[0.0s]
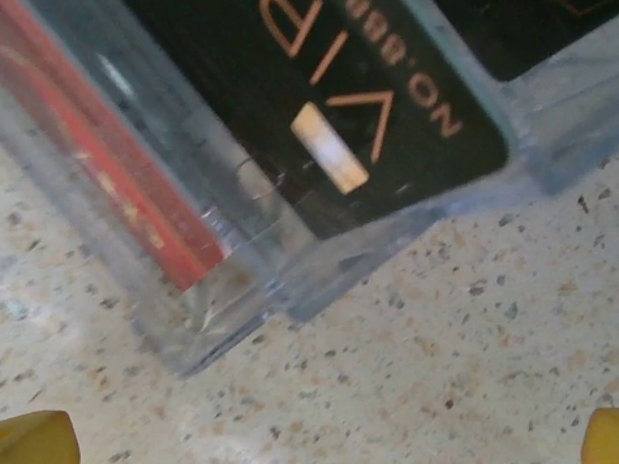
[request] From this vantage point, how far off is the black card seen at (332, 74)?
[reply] 0.052 m
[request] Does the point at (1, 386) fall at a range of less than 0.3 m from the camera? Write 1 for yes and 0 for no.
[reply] 1
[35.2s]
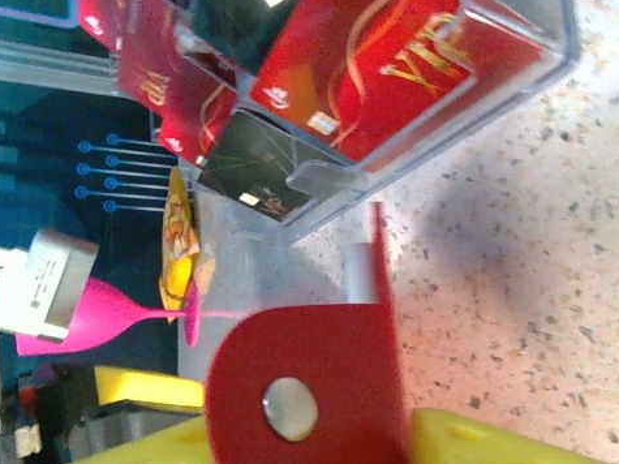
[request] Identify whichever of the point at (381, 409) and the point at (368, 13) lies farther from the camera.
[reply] the point at (368, 13)
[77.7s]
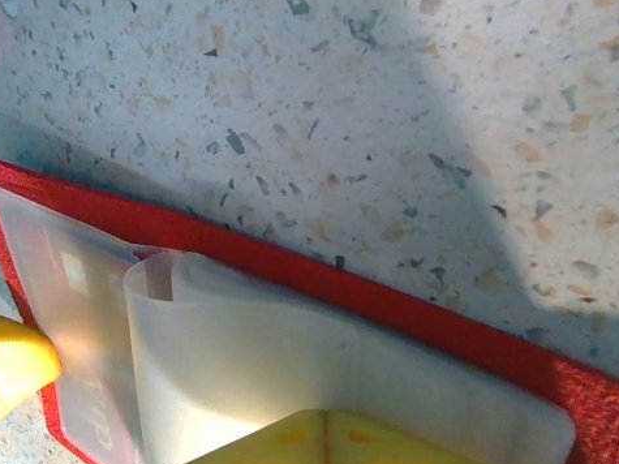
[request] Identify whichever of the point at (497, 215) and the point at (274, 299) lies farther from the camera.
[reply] the point at (274, 299)
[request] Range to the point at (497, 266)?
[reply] 0.073 m
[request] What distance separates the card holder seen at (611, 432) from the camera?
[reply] 0.068 m
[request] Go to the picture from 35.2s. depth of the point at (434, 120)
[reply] 0.154 m
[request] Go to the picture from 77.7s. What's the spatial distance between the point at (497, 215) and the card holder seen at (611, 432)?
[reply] 0.034 m
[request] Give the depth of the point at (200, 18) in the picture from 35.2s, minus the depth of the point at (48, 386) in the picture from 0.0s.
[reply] 0.059 m
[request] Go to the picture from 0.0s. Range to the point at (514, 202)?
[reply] 0.113 m
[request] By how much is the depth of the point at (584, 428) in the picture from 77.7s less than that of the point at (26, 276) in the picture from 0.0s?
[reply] 0.042 m
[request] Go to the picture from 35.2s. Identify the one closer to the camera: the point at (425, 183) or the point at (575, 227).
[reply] the point at (575, 227)
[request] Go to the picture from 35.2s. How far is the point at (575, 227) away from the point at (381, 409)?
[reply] 0.065 m
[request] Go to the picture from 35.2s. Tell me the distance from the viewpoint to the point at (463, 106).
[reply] 0.145 m
